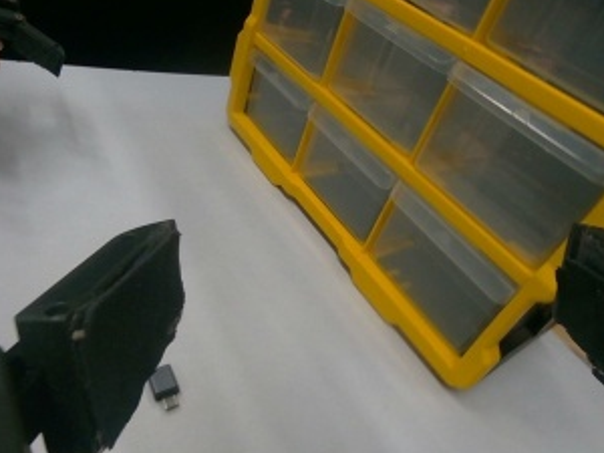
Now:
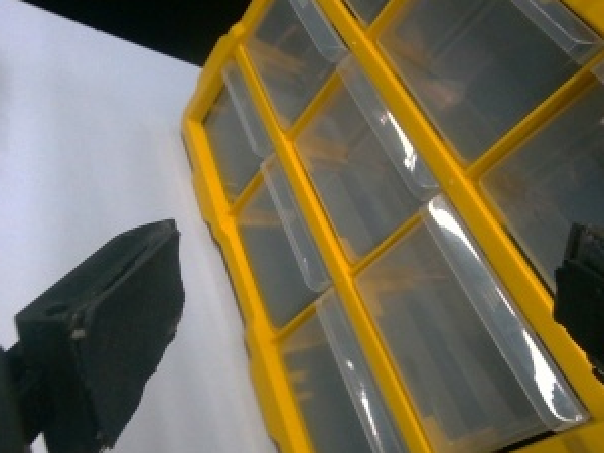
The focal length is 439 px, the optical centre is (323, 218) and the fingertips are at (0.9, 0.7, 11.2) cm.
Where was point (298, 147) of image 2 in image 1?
[334, 89]
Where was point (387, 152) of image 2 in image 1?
[407, 50]
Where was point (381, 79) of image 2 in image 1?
[385, 1]
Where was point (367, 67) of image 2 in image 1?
out of view
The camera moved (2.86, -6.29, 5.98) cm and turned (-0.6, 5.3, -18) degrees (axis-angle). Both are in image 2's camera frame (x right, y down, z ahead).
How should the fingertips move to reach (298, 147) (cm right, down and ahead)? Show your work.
In image 1: (334, 89)
Lens distortion: small
With the camera's turn undone = (334, 89) rotated by (0.6, -5.3, 18) degrees = (334, 88)
Parallax in y = 88 − 147 = -59 px
Pixels from centre = 88 − 218 = -130 px
Depth = (focal length × move down − pixels from centre × move ahead) / parallax = (439 × (-6.29) − (-130) × 5.98) / (-59) = (-2761.31 − (-777.4)) / (-59) = -1983.91 / (-59) = 33.6 cm
Right of the camera = (x − centre x) × depth / focal length = (298 − 323) × 33.6 / 439 = -1.9 cm
Down from the camera = (y − centre y) × depth / focal length = (147 − 218) × 33.6 / 439 = -5.4 cm
Offset = (right, down, depth) − fingertips = (-1.9, -5.4, 33.6) − (0.9, 0.7, 11.2) = (-2.8, -6.1, 22.4) cm
Between the fingers? no
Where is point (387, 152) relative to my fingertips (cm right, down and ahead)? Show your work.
In image 1: (407, 50)
Lens distortion: small
With the camera's turn undone = (407, 50) rotated by (0.6, -5.3, 18) degrees = (414, 75)
Parallax in y = 75 − 152 = -77 px
Pixels from centre = 75 − 218 = -143 px
Depth = (focal length × move down − pixels from centre × move ahead) / parallax = (439 × (-6.29) − (-143) × 5.98) / (-77) = (-2761.31 − (-855.14)) / (-77) = -1906.17 / (-77) = 24.8 cm
Right of the camera = (x − centre x) × depth / focal length = (387 − 323) × 24.8 / 439 = 3.6 cm
Down from the camera = (y − centre y) × depth / focal length = (152 − 218) × 24.8 / 439 = -3.7 cm
Offset = (right, down, depth) − fingertips = (3.6, -3.7, 24.8) − (0.9, 0.7, 11.2) = (2.7, -4.4, 13.6) cm
Between the fingers? no
